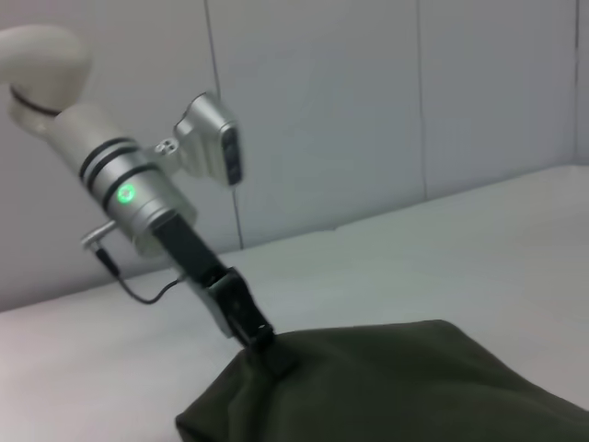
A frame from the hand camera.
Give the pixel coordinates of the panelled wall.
(368, 111)

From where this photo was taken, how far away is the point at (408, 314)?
0.603 m

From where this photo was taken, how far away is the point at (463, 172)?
1.097 m

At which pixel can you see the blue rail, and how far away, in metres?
There isn't a blue rail in this view.

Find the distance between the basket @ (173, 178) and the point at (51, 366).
This photo doesn't show any basket.

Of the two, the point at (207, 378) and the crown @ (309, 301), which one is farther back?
This photo doesn't show any crown.

